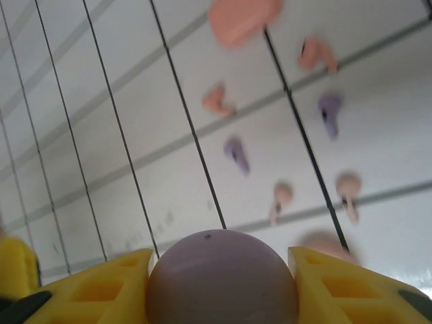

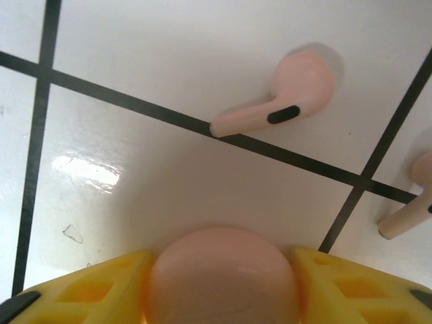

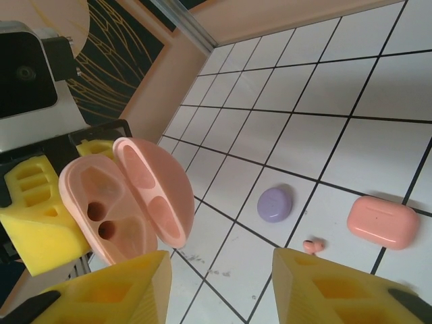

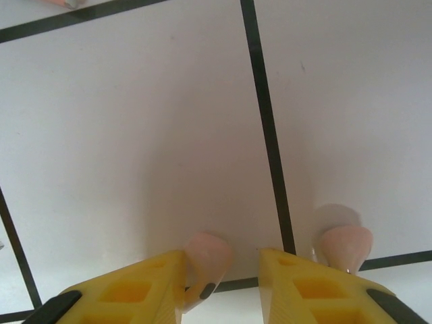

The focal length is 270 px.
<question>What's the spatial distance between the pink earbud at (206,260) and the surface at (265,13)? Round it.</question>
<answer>Roughly 0.08 m.</answer>
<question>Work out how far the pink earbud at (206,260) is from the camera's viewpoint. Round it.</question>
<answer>That's 0.09 m.</answer>
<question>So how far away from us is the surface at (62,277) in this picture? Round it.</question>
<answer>About 0.10 m from the camera.</answer>
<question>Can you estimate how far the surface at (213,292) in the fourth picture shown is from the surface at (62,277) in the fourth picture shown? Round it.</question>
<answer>It comes to 0.06 m.</answer>
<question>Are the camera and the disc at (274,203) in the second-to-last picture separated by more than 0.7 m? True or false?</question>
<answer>false</answer>
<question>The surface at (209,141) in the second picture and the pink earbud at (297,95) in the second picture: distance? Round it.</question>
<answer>Roughly 0.03 m in a straight line.</answer>
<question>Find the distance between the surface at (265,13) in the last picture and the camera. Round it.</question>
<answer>About 0.08 m.</answer>
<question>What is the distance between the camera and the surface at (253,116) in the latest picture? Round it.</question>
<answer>Roughly 0.09 m from the viewpoint.</answer>
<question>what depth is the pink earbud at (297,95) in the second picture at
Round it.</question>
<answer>Maybe 0.07 m.</answer>
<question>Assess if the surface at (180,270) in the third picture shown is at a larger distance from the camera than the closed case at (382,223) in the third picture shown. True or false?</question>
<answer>true</answer>
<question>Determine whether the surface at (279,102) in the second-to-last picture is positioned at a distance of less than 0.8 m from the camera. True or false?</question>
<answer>true</answer>
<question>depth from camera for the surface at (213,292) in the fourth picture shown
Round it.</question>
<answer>Roughly 0.10 m.</answer>
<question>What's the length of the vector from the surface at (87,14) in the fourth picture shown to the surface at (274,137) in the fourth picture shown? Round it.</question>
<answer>Somewhere around 0.07 m.</answer>
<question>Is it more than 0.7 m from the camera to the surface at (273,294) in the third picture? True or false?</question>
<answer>false</answer>
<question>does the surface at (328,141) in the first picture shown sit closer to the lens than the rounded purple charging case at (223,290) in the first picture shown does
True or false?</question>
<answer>false</answer>
